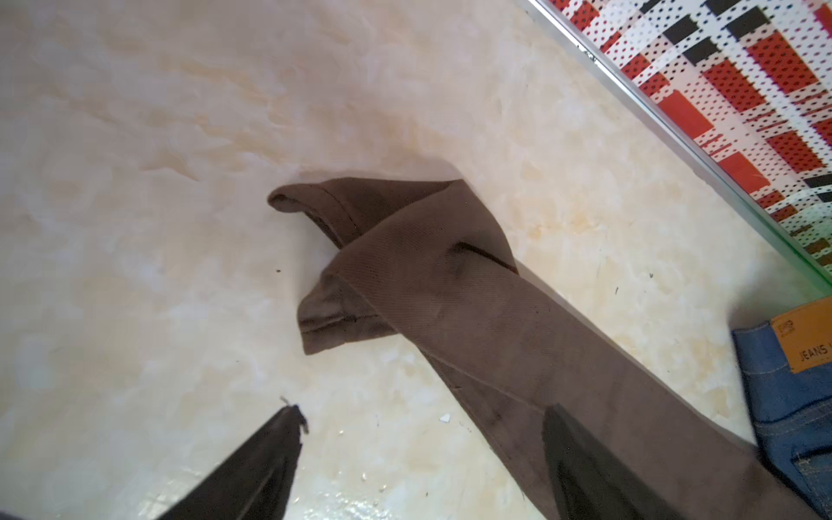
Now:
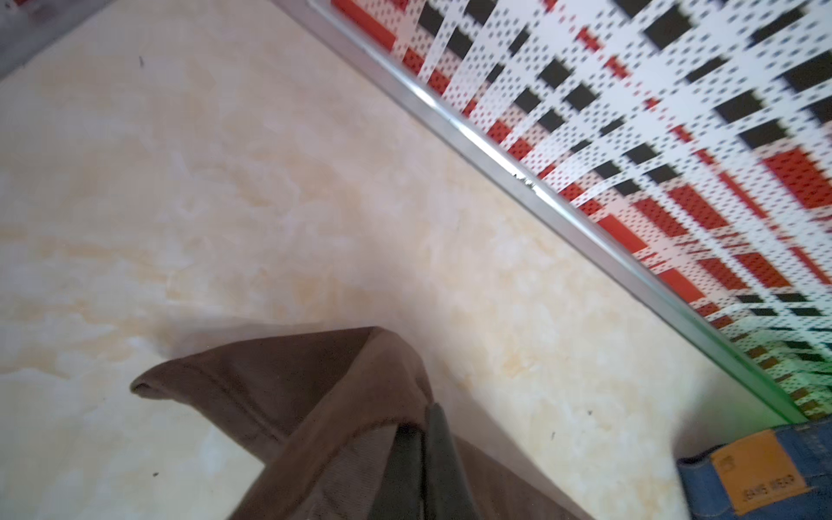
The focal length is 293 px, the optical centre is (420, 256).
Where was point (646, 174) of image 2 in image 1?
[727, 28]
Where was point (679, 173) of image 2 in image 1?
[768, 17]
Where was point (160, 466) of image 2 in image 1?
[281, 263]
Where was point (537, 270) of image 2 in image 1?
[603, 136]
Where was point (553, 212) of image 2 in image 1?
[616, 86]
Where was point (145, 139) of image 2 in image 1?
out of view
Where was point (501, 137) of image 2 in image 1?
[563, 3]
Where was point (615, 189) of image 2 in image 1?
[685, 56]
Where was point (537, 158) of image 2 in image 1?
[601, 27]
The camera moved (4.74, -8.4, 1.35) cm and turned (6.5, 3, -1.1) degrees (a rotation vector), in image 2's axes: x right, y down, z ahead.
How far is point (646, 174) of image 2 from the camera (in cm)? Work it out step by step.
Same point in image 1: (727, 28)
Lens distortion: small, but non-square pixels can throw off triangulation
Depth ≈ 28.9 cm
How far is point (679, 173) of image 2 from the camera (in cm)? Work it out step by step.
Same point in image 1: (768, 17)
Lens distortion: small, but non-square pixels can throw off triangulation
Depth ≈ 27.2 cm
